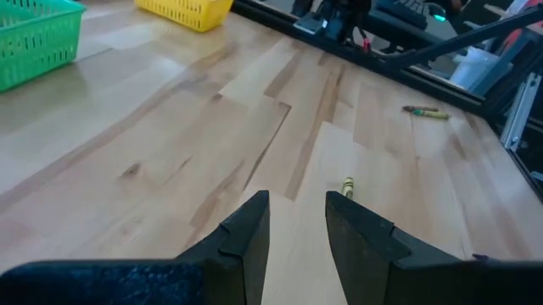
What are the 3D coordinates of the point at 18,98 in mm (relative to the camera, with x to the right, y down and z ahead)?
(-218, -48, 232)

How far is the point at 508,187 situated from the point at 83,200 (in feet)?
1.61

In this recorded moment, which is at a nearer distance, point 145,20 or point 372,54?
point 145,20

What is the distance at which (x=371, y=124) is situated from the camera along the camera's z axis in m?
0.39

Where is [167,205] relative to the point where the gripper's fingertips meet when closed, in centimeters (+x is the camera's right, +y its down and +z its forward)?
(-8.8, 1.8, 9.0)

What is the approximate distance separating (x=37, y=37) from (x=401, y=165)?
0.39 metres

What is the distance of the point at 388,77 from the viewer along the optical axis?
564mm

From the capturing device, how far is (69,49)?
0.28 meters

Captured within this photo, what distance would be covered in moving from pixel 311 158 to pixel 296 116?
7.5cm

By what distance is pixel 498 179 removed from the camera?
38.5cm

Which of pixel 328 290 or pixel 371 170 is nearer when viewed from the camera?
pixel 328 290

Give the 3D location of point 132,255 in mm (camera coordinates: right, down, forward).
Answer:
(-87, 62, 168)

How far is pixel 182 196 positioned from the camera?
21.0cm

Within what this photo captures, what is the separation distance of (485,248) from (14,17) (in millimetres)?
529

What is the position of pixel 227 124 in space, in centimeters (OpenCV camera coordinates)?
(-4.9, -3.2, 29.2)

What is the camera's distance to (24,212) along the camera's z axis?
16.7cm

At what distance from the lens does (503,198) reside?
0.35 metres

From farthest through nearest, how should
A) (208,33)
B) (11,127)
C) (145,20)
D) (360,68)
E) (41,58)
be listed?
(360,68) > (208,33) > (145,20) > (41,58) > (11,127)

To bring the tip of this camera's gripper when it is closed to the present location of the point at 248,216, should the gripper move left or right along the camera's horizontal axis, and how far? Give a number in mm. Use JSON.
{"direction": "left", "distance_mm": 18}

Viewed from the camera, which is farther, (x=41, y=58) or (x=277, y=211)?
(x=41, y=58)

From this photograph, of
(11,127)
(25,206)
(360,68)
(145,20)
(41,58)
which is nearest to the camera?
(25,206)

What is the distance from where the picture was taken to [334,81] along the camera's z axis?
0.47 metres

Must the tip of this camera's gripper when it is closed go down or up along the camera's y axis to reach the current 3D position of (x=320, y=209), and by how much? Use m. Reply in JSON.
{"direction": "down", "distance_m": 0.029}

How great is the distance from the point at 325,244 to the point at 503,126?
0.54 meters

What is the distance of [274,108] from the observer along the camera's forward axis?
34.4 cm

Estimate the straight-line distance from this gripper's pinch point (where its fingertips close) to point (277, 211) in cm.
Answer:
12.0

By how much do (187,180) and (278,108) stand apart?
165 mm
